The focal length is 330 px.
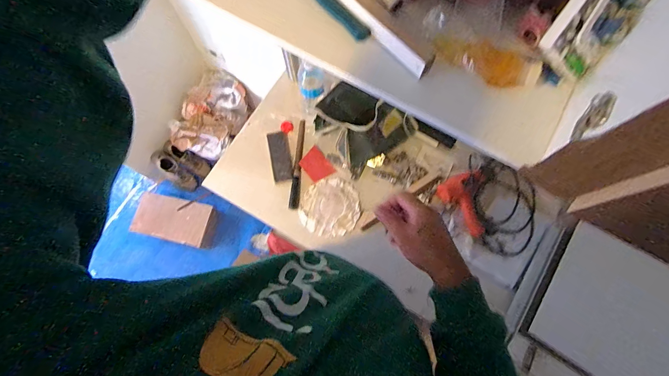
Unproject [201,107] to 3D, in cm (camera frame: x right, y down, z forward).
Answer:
(-73.3, -44.4, 182.6)

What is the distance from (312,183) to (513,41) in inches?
28.73

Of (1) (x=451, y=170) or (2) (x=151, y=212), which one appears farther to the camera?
(2) (x=151, y=212)

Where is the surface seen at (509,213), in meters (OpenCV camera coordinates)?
(0.544, 0.078, 1.032)

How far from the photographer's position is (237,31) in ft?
5.312

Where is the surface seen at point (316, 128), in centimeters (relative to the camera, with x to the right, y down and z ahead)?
(-5.7, -19.1, 107.1)

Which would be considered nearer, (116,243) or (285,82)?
(285,82)

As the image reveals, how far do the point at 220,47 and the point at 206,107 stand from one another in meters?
0.339

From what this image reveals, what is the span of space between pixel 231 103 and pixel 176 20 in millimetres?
480

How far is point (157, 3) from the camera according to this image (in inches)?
53.30

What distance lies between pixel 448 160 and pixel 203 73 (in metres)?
1.339

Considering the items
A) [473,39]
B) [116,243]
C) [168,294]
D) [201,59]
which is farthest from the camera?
[116,243]

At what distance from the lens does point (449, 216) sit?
1.038 metres

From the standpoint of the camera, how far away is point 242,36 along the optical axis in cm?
164.3

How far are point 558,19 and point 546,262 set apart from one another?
0.783 metres

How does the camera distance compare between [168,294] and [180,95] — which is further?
[180,95]

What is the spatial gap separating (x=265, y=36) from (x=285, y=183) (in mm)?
938

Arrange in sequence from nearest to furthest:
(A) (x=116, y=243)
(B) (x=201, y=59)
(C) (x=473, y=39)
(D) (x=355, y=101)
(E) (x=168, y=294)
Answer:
(E) (x=168, y=294), (C) (x=473, y=39), (D) (x=355, y=101), (B) (x=201, y=59), (A) (x=116, y=243)

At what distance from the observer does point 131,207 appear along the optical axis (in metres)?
2.026

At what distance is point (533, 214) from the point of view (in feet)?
3.390

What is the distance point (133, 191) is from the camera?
2.042 meters

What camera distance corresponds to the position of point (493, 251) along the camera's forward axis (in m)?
1.004

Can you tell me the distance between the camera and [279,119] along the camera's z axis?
115.1cm
